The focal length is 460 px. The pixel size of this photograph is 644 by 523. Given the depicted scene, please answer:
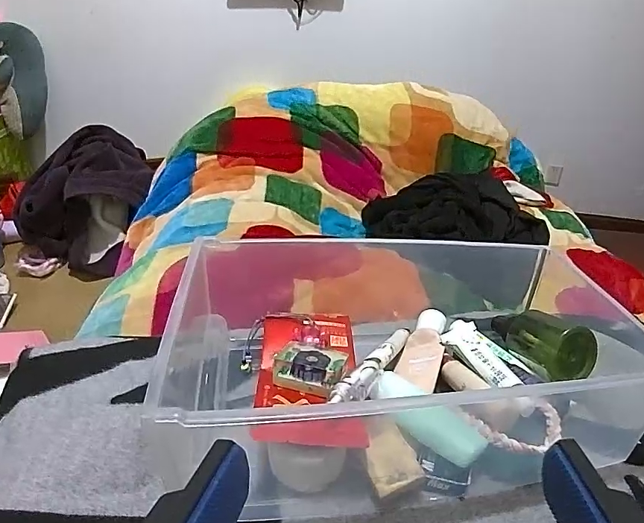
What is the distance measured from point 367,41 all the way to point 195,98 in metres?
0.668

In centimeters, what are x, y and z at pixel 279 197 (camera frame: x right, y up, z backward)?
(-6.9, 10.2, -73.0)

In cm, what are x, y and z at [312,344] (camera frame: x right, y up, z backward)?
(-0.6, -4.6, -25.6)

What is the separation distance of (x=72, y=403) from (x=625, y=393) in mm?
309

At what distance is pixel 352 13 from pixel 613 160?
141.8 cm

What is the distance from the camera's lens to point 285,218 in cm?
68.7

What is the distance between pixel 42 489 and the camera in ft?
0.594

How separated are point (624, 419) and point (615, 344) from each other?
2.45 inches

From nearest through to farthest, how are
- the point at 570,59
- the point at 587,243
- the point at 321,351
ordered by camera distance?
the point at 321,351 → the point at 587,243 → the point at 570,59

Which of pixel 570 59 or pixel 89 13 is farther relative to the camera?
pixel 570 59

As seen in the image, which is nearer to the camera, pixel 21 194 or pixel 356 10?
pixel 21 194

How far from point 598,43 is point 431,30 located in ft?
2.496

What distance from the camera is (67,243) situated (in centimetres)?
87.3

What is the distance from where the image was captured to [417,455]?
0.563 feet

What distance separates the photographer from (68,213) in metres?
0.847

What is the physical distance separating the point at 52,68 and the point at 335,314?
177.4 cm

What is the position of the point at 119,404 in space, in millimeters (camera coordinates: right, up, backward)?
(-119, -76, -236)

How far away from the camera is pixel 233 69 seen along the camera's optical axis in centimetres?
159.6

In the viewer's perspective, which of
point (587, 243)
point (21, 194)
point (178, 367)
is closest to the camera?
point (178, 367)

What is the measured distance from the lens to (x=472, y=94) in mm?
1708

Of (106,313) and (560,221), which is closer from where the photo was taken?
(106,313)

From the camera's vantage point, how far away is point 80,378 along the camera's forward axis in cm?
27.1

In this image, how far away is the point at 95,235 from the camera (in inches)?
34.30
